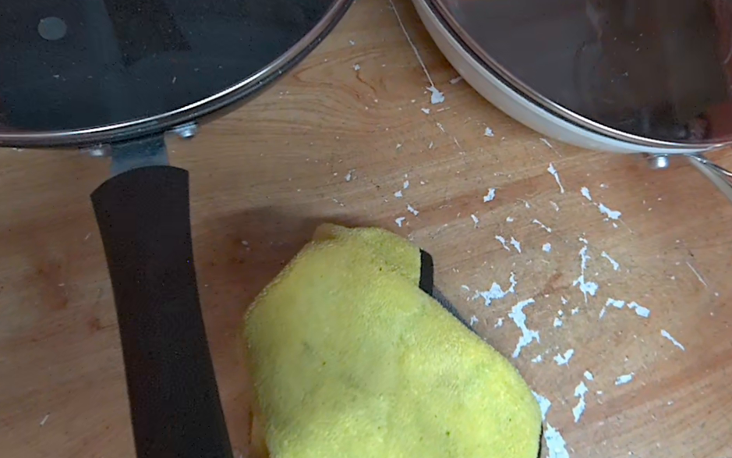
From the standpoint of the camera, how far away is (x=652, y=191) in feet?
1.181

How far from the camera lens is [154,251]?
0.216m

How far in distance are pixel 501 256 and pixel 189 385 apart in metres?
0.204

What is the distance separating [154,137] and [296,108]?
0.114m

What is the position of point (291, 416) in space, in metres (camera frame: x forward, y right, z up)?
(0.223, -0.028, -0.070)

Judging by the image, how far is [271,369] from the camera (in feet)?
0.745

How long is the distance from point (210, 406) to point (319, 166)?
0.555 feet

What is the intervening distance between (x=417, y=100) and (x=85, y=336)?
232 mm

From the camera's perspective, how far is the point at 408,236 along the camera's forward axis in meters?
0.331

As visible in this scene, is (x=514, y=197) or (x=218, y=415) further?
(x=514, y=197)

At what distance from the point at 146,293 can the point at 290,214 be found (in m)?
0.127

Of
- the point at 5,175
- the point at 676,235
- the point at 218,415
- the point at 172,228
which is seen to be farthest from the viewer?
the point at 676,235

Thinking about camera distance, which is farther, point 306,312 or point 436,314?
point 436,314

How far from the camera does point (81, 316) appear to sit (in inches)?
11.85

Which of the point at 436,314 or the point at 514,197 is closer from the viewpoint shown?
the point at 436,314

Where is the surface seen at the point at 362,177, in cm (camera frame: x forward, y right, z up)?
(33.9, 0.0, 3.2)

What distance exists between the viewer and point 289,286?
23.3 cm

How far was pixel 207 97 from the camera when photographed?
24.2 centimetres

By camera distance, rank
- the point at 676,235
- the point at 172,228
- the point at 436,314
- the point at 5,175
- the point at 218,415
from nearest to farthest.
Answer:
the point at 218,415 < the point at 172,228 < the point at 436,314 < the point at 5,175 < the point at 676,235

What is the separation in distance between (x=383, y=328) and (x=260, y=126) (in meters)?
0.156

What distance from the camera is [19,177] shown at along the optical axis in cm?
31.8

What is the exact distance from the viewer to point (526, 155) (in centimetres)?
35.7

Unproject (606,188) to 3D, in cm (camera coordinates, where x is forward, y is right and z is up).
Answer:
(35.7, 17.5, 2.8)
